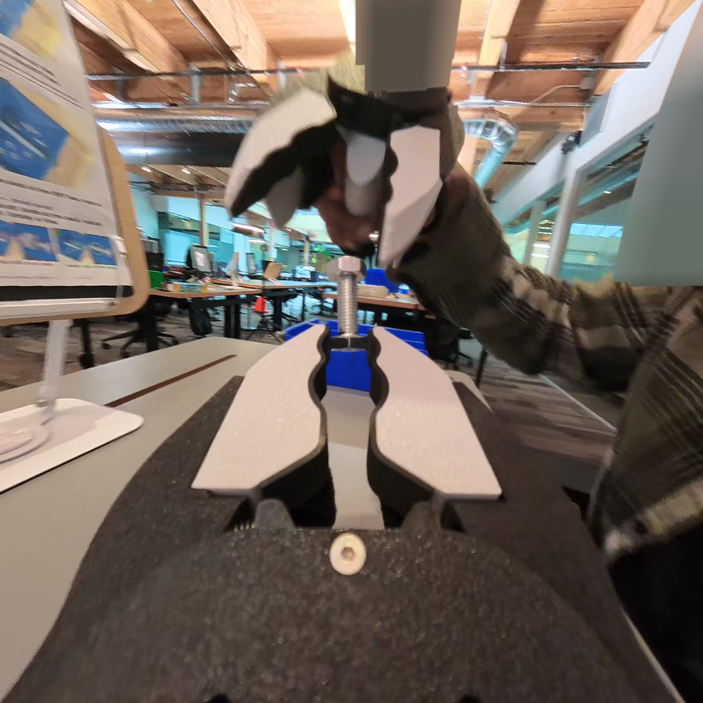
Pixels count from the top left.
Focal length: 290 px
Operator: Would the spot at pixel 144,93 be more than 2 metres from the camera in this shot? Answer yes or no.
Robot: yes
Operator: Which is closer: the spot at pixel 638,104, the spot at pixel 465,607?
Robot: the spot at pixel 465,607
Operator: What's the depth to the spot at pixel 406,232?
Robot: about 0.13 metres
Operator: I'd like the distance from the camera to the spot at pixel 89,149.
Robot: about 0.35 metres
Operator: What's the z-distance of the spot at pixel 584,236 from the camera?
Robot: about 3.39 metres
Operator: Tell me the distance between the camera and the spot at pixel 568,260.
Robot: about 3.58 metres
